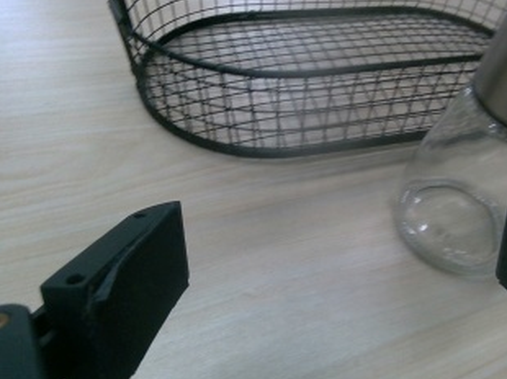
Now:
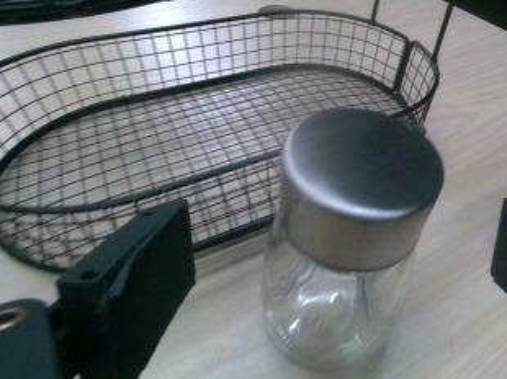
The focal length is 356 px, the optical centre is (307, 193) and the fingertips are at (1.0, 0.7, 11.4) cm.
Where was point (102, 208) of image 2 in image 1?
[276, 77]
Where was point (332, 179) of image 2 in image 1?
out of view
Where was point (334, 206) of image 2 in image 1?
out of view
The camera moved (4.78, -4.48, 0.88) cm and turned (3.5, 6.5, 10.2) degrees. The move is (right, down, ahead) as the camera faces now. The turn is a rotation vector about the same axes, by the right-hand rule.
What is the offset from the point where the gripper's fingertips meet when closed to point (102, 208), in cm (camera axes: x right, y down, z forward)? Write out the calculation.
Same point in image 1: (276, 77)
Lens distortion: small
Without the rotation = (276, 77) rotated by (-3.5, -6.5, -10.2) degrees = (217, 109)
Disparity in x = 217 - 102 = 115 px
Pixels from centre = 217 - 307 = -90 px
Depth = (focal length * move right - pixels from centre * move ahead) / disparity = (356 * 4.78 - (-90) * 0.88) / 115 = (1701.68 - (-79.2)) / 115 = 1780.88 / 115 = 15.5 cm
Right of the camera = (x - centre x) * depth / focal length = (102 - 307) * 15.5 / 356 = -8.9 cm
Down from the camera = (y - centre y) * depth / focal length = (208 - 193) * 15.5 / 356 = 0.7 cm
Offset = (right, down, depth) - fingertips = (-8.9, 0.7, 15.5) - (1.0, 0.7, 11.4) = (-9.9, 0.0, 4.1) cm
Is that point where the fingertips would close? no
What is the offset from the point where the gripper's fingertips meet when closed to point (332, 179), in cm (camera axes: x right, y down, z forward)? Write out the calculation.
Same point in image 1: out of view, so can't triangulate
Estimated depth: about 10.1 cm
Right of the camera = (x - centre x) * depth / focal length = (332 - 307) * 10.1 / 356 = 0.7 cm
Down from the camera = (y - centre y) * depth / focal length = (179 - 193) * 10.1 / 356 = -0.4 cm
Offset = (right, down, depth) - fingertips = (0.7, -0.4, 10.1) - (1.0, 0.7, 11.4) = (-0.3, -1.1, -1.3) cm
Is that point where the fingertips would close? maybe
